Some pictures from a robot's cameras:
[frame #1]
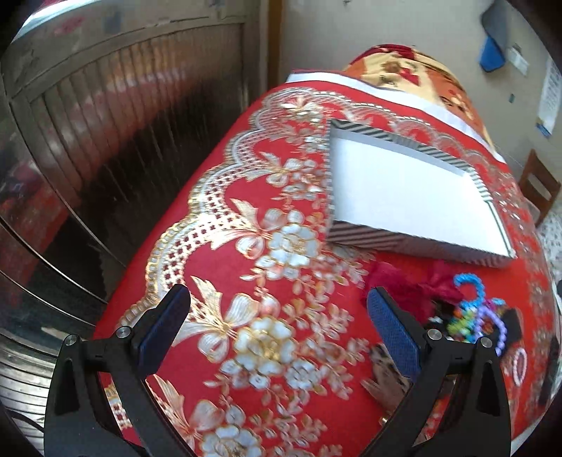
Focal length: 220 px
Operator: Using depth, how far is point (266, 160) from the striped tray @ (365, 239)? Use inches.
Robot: roughly 7.0 in
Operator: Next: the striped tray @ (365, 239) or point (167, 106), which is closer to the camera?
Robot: the striped tray @ (365, 239)
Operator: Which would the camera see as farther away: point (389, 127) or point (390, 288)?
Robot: point (389, 127)
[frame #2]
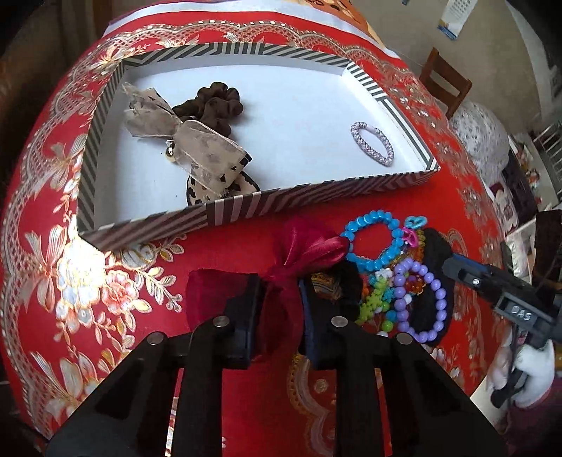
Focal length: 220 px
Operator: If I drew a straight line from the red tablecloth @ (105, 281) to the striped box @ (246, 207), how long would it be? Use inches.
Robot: roughly 4.3 in
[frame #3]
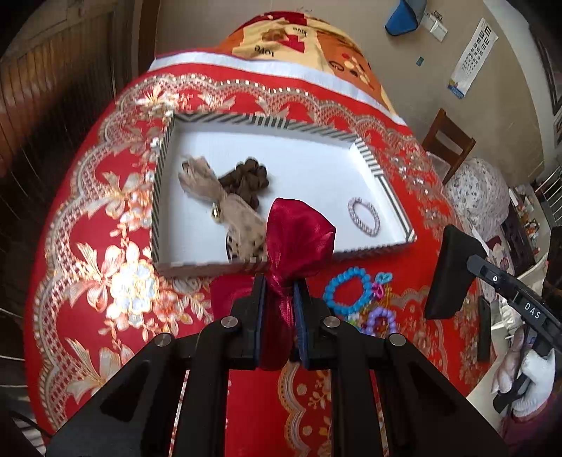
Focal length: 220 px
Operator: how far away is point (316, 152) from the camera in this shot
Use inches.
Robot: roughly 13.6 in
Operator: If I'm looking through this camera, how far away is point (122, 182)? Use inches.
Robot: roughly 8.5 in
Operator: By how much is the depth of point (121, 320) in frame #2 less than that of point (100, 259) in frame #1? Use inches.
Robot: 5.7 in
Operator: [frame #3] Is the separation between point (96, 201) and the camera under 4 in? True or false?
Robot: false
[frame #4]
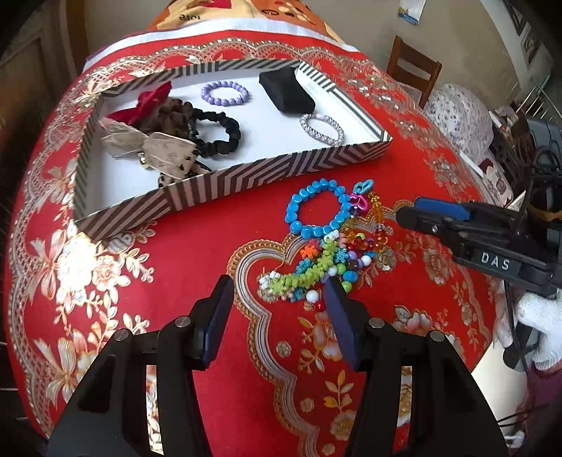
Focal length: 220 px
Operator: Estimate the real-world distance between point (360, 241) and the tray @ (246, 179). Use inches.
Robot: roughly 4.3 in
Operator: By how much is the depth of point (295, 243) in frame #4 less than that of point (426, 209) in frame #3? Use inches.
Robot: 8.7 in
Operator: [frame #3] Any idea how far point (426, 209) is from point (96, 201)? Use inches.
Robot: roughly 23.1 in
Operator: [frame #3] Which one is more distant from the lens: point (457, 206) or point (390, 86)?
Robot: point (457, 206)
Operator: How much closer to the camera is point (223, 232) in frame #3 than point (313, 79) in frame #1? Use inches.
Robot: 8.2 in
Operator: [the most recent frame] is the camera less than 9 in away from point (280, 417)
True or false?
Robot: true
